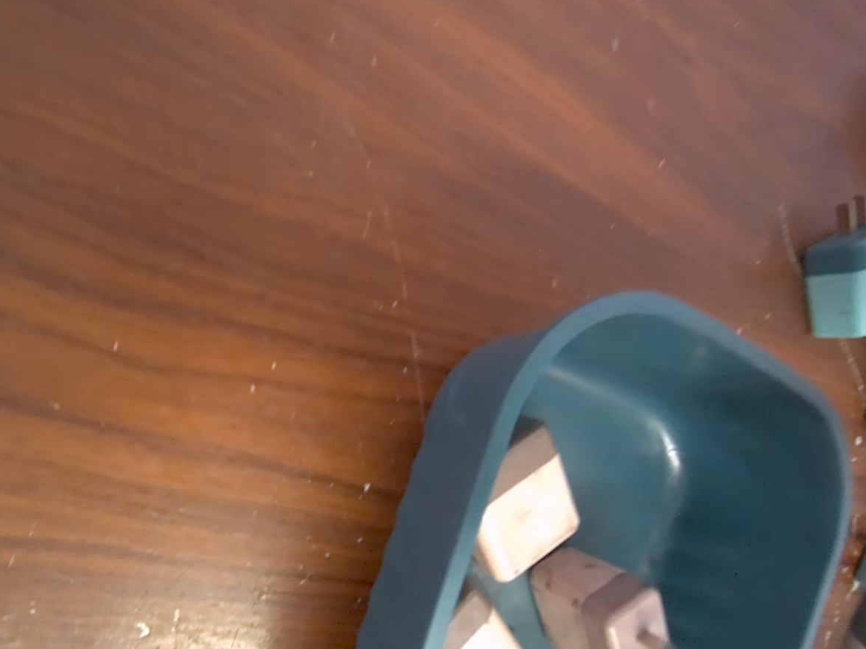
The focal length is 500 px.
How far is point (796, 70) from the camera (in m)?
0.254
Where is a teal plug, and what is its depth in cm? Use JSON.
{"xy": [858, 263], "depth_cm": 23.3}
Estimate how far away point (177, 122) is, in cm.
15.0
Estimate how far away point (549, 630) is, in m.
0.212
